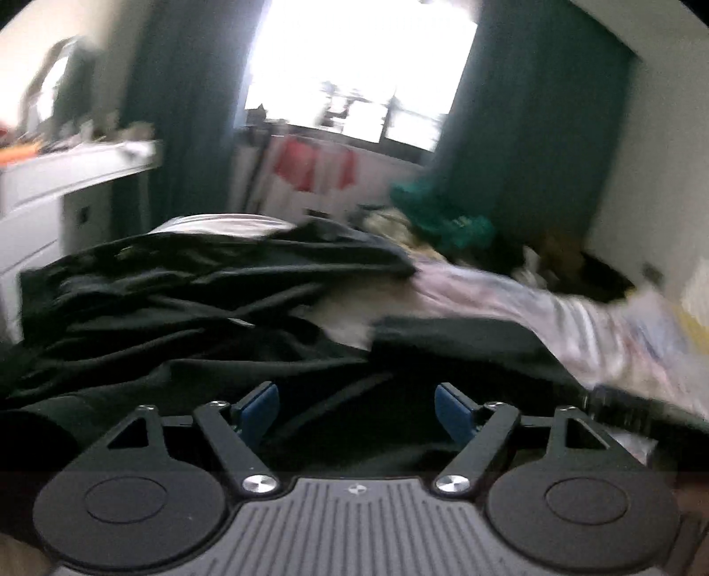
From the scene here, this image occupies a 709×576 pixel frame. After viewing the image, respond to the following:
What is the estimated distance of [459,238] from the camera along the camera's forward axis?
63.57 inches

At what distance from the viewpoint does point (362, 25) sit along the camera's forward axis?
1.61 metres

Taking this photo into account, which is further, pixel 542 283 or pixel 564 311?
pixel 542 283

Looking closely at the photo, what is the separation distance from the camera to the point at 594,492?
48mm

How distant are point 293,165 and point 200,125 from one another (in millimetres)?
817

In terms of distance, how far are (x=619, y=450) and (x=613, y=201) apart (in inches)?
99.18

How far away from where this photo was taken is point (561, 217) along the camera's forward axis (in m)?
1.95

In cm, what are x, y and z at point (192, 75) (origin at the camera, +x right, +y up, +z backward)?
(-103.7, 143.6, -146.4)

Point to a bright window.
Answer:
(359, 75)

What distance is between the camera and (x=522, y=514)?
47 mm

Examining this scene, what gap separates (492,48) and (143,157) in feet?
7.12

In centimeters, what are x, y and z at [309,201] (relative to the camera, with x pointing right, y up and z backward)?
(-24.6, 50.8, -149.8)

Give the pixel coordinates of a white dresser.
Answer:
[61, 186]

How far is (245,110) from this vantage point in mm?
1709

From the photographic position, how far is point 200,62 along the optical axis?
4.695 ft

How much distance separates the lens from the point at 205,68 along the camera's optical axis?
4.777 ft

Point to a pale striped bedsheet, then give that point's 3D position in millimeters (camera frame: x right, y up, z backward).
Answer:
(553, 310), at (582, -4, -887)

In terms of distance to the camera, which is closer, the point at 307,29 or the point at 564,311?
the point at 564,311

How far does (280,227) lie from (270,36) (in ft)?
6.16
